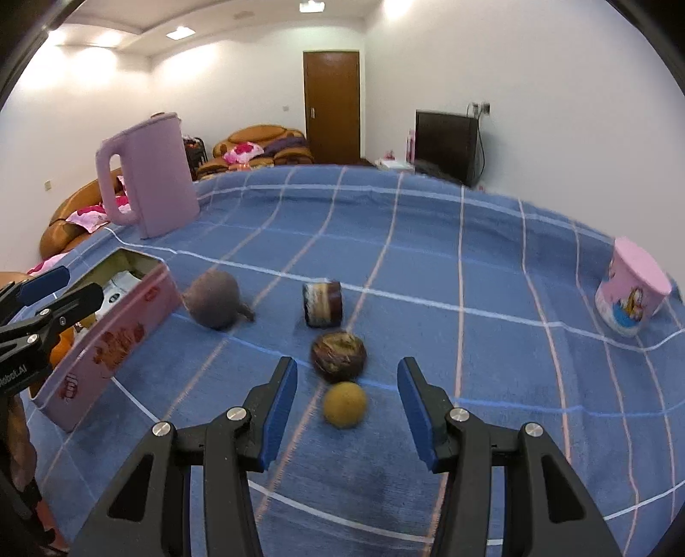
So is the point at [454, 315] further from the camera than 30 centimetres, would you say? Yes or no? no
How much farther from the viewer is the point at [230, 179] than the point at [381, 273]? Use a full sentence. The depth of the point at [230, 179] minus the depth of the point at [381, 273] comes out to 17.0 centimetres.
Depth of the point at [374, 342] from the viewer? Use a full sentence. The camera's distance to the point at [374, 342] comes out to 19.6 centimetres.
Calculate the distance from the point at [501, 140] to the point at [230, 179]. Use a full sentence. A straight line from the point at [501, 140] to the point at [230, 179] would be 141.9 centimetres long.
